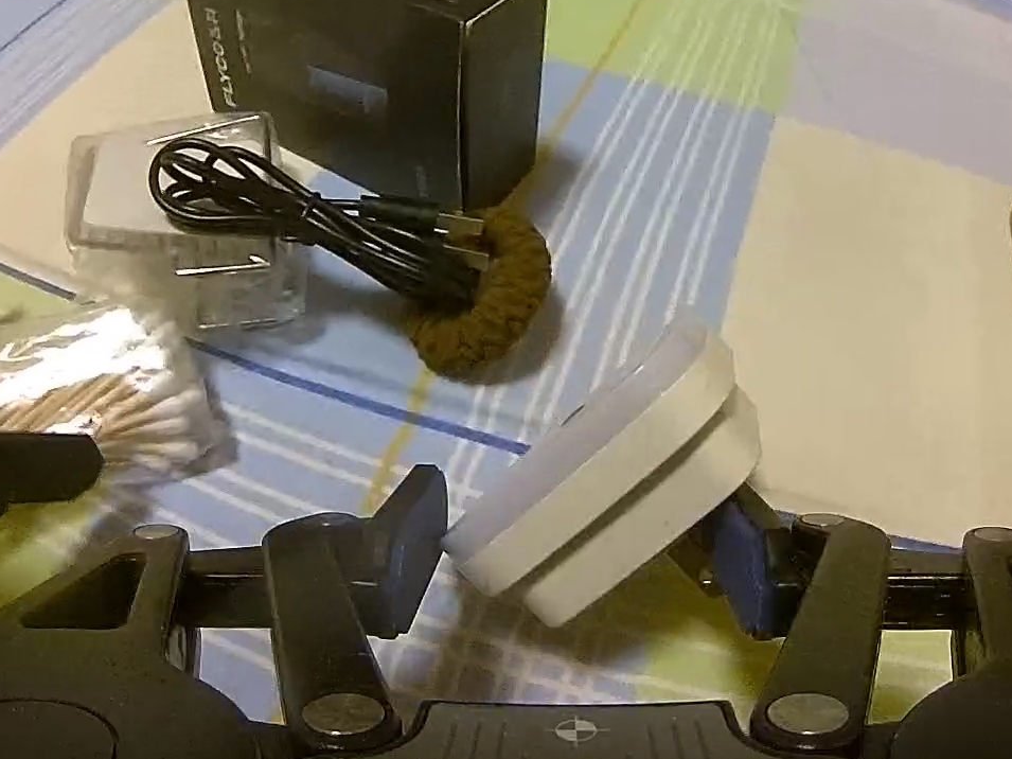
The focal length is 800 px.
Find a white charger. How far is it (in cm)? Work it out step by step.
Location: (668, 440)
Opposite edges: (563, 423), (670, 544)
Apparent span = sqrt((670 - 563)^2 + (544 - 423)^2) = 162 px
Physical span: about 2.6 cm
Depth = focal length * physical span / apparent span = 800 * 2.6 / 162 = 12.8 cm
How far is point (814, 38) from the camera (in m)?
0.360
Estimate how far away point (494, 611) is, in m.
0.178
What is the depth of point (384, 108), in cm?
23.1
